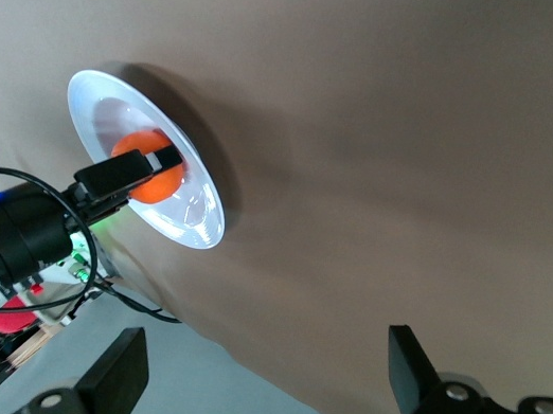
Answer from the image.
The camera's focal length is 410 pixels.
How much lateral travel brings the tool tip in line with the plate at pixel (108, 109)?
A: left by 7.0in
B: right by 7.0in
A: left by 7.0in
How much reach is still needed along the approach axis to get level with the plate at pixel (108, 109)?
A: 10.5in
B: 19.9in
A: 10.5in
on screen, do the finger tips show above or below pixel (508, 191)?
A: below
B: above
A: below
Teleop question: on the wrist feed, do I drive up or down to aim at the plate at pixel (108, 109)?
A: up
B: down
A: up
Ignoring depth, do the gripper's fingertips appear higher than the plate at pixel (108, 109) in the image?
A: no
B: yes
A: no
